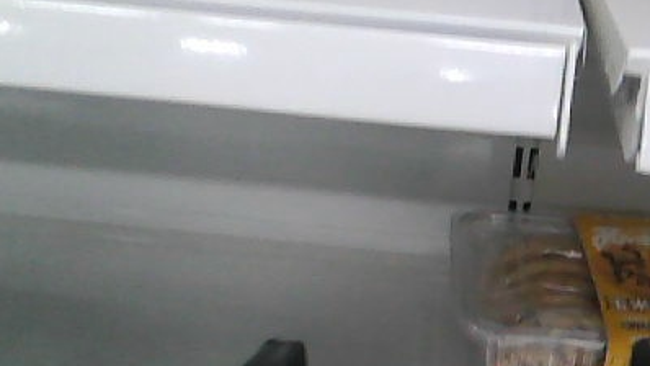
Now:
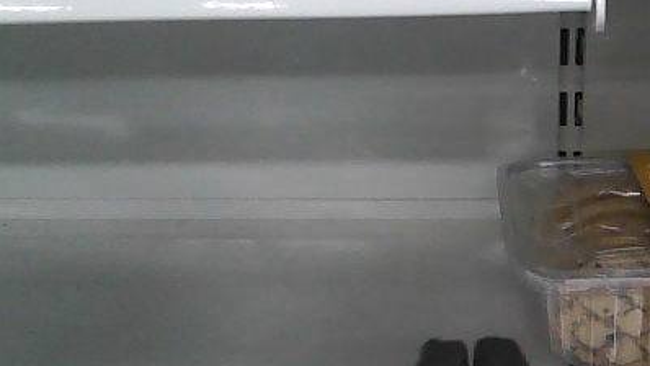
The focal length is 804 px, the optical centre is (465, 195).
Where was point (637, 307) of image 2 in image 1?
[569, 364]
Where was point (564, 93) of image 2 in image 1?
[520, 149]
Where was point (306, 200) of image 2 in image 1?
[260, 221]
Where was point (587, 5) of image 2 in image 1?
[550, 135]
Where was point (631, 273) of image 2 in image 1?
[566, 333]
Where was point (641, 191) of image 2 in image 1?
[583, 254]
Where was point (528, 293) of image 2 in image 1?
[468, 340]
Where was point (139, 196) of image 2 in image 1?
[93, 202]
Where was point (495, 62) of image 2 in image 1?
hidden
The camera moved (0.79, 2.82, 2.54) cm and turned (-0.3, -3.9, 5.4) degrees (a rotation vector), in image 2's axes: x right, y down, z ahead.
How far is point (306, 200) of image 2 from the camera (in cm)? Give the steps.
In image 1: (260, 221)
Lens distortion: small
Without the rotation = (260, 221) rotated by (0.3, 3.9, -5.4) degrees = (320, 233)
Disparity in y = 233 - 200 = 33 px
Pixels from centre = 233 - 195 = 38 px
Depth = (focal length * move down - pixels from centre * move ahead) / disparity = (804 * 2.82 - 38 * 2.54) / 33 = (2267.28 - 96.52) / 33 = 2170.76 / 33 = 65.8 cm
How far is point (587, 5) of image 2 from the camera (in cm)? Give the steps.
In image 1: (550, 135)
Lens distortion: small
Without the rotation = (550, 135) rotated by (0.3, 3.9, -5.4) degrees = (599, 120)
Disparity in y = 120 - 5 = 115 px
Pixels from centre = 120 - 195 = -75 px
Depth = (focal length * move down - pixels from centre * move ahead) / disparity = (804 * 2.82 - (-75) * 2.54) / 115 = (2267.28 - (-190.5)) / 115 = 2457.78 / 115 = 21.4 cm
